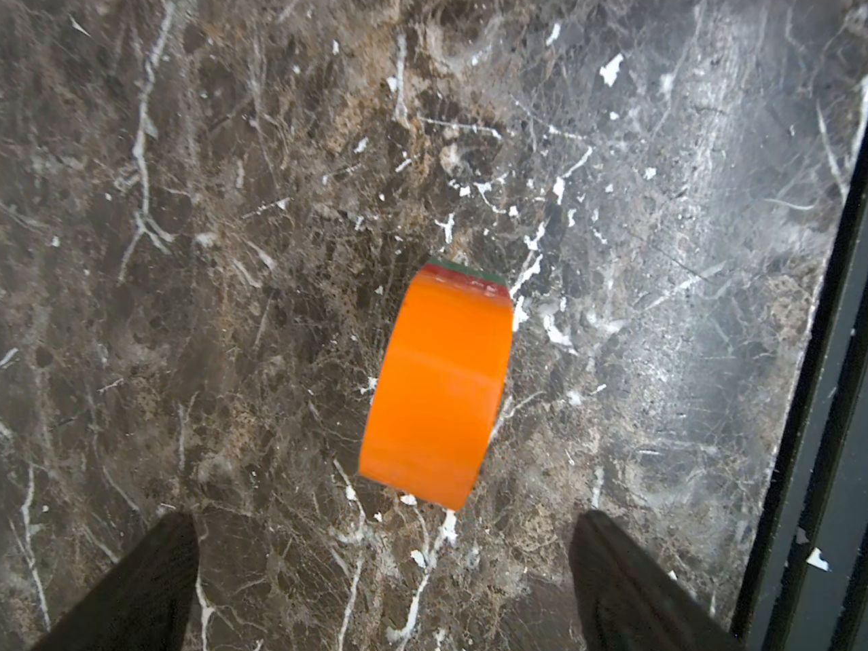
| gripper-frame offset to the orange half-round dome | 0.013 meters right, 0.012 meters up, 0.033 meters forward |
